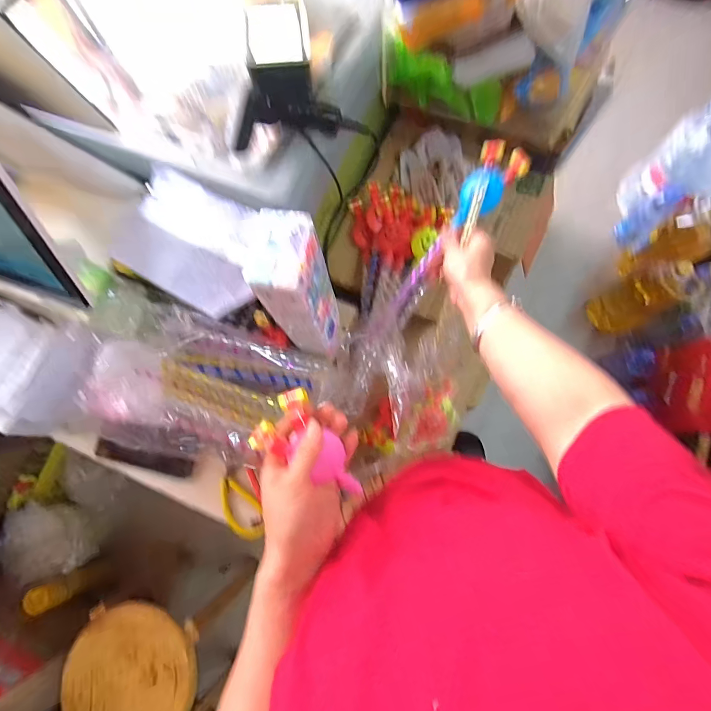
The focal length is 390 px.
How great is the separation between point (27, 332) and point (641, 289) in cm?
147.2

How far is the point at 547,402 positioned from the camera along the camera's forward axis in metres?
0.37

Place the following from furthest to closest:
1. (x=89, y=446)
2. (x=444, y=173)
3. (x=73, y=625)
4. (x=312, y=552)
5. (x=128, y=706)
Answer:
(x=73, y=625), (x=128, y=706), (x=444, y=173), (x=89, y=446), (x=312, y=552)

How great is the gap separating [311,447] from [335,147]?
16.33 inches

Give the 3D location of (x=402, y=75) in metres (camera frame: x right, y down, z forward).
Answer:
(0.079, -0.465, 0.654)

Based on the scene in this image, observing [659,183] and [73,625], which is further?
[659,183]

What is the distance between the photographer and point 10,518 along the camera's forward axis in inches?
43.42

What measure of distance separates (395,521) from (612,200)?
167.5 cm

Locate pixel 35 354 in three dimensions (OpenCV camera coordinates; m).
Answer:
(-0.443, -0.002, 0.545)

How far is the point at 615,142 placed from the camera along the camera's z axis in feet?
4.91

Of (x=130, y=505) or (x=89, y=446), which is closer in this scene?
(x=89, y=446)

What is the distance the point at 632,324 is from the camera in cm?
126.0

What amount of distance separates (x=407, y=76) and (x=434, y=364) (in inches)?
18.96

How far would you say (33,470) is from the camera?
45.32 inches

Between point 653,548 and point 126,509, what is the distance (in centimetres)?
135.9

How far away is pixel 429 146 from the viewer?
74.7cm

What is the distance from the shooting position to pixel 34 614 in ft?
3.11

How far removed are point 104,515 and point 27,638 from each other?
0.31 meters

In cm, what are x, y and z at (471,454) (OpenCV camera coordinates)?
(37.8, 32.2, 127.9)

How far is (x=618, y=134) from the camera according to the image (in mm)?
1486

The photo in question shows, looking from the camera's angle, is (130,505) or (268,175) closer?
(268,175)

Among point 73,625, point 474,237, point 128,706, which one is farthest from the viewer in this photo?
point 73,625

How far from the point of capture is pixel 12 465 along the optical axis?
1.09m
